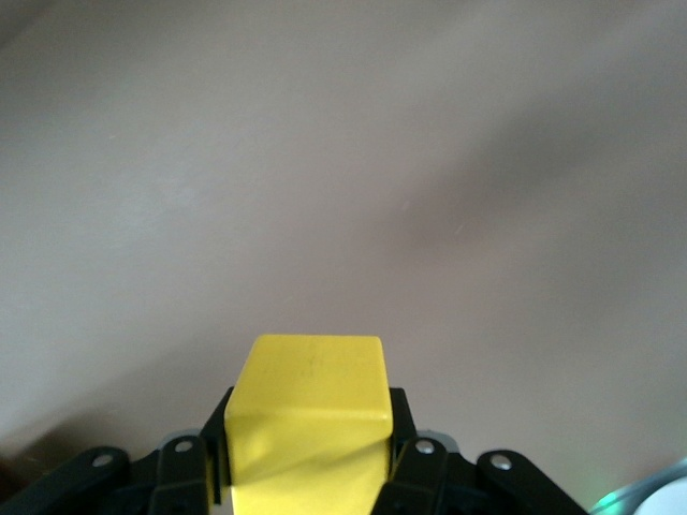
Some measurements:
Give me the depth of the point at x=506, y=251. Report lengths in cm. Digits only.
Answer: 47.9
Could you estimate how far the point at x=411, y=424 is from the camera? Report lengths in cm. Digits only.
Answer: 12.7
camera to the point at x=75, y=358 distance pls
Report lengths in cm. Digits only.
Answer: 50.7
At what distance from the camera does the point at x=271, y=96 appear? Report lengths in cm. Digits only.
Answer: 42.5
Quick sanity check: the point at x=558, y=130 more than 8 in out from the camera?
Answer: Yes.
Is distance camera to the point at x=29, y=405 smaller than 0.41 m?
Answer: No.
